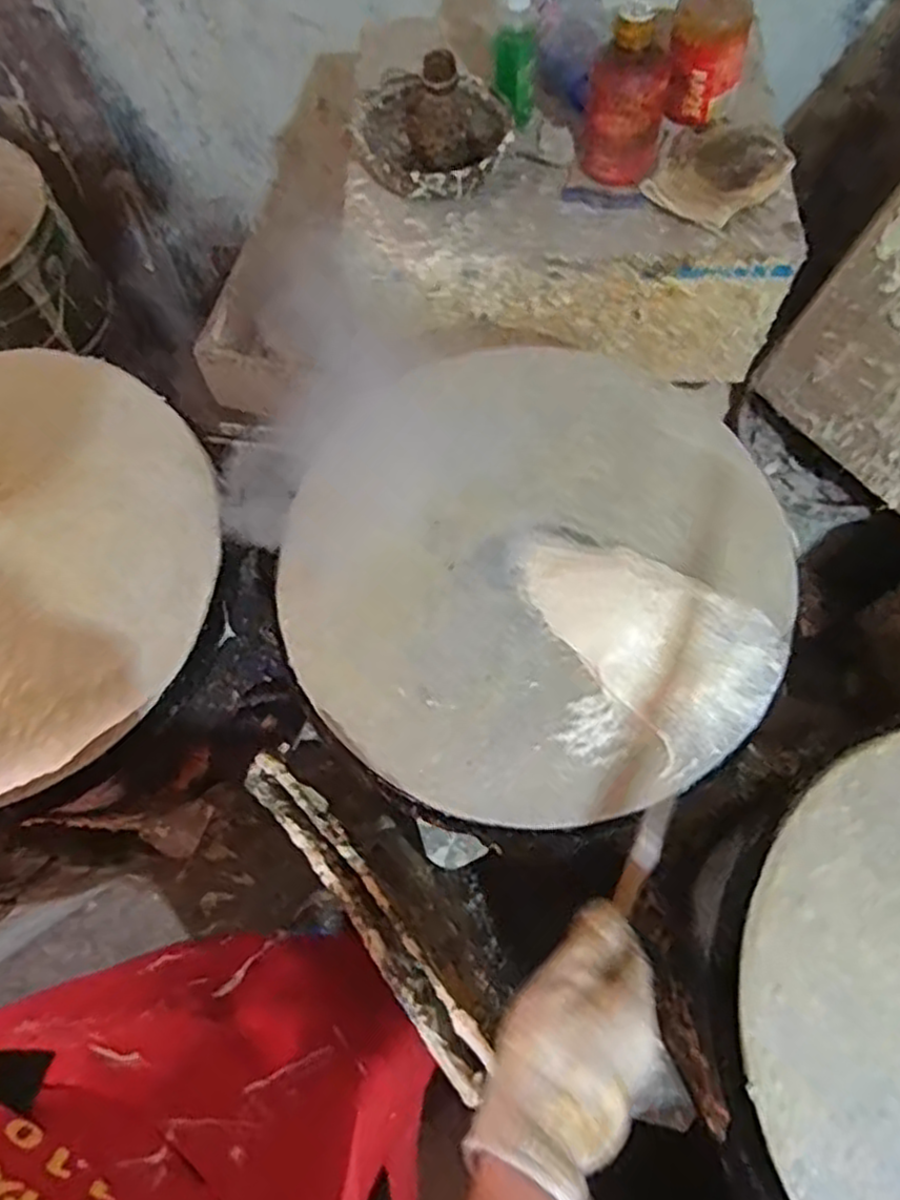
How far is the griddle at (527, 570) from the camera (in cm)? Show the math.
Opposite edges: (276, 587), (798, 587)
Physical size ~ 38.8 cm
Size in pixels = 798 - 276 = 522 px
Focal length ~ 750 px
Depth = focal length * physical size / size in pixels = 750 * 38.8 / 522 = 55.7 cm
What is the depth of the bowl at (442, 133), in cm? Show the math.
Opposite edges: (381, 79), (483, 181)
Physical size ~ 13.4 cm
Size in pixels = sqrt((483 - 381)**2 + (181 - 79)**2) = 144 px
Depth = focal length * physical size / size in pixels = 750 * 13.4 / 144 = 69.8 cm
